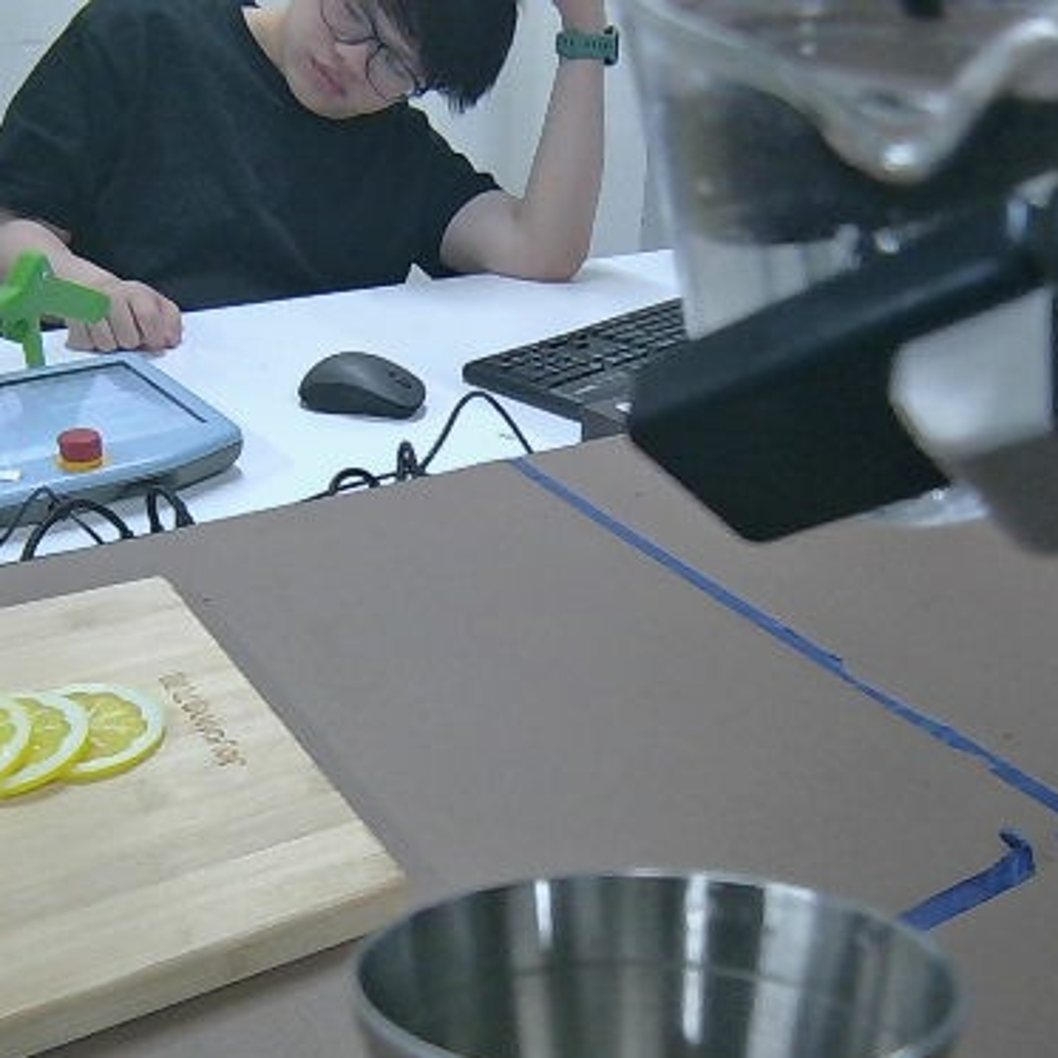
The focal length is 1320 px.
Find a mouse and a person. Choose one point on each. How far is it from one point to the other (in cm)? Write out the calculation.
Mouse: pixel (358, 381), depth ~ 108.8 cm
Person: pixel (268, 171), depth ~ 142.5 cm
Difference in the image plane ~ 33.6 cm
Depth difference = 142.5 - 108.8 = 33.7 cm
Total distance = sqrt(difference in the image plane**2 + depth difference**2) = sqrt(33.6**2 + 33.7**2) = 47.6 cm
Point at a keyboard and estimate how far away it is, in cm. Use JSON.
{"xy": [594, 347], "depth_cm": 121.5}
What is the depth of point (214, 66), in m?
1.378
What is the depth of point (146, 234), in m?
1.407
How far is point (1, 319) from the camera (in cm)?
102.4
